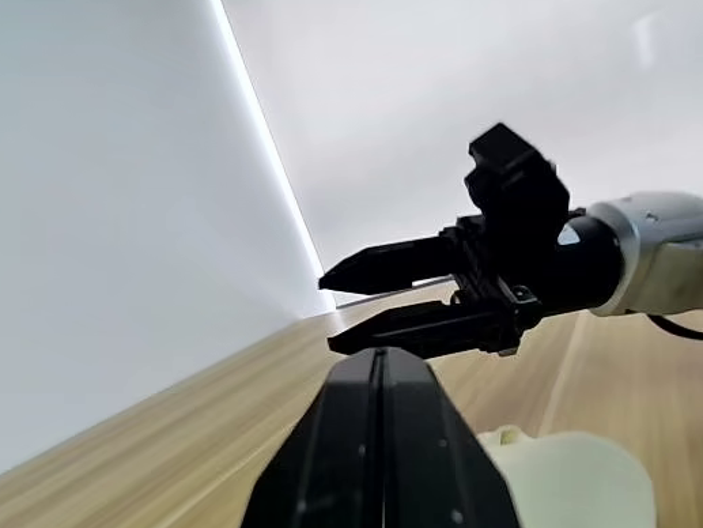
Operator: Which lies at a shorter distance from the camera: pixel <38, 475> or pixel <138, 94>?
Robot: pixel <38, 475>
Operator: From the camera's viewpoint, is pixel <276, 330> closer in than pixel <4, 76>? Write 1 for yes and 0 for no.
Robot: 0
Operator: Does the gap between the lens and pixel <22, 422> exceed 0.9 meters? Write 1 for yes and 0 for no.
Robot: 0
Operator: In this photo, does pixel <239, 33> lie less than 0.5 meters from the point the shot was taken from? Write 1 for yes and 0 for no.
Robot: 0
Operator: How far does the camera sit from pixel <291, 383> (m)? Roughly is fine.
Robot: approximately 0.53 meters
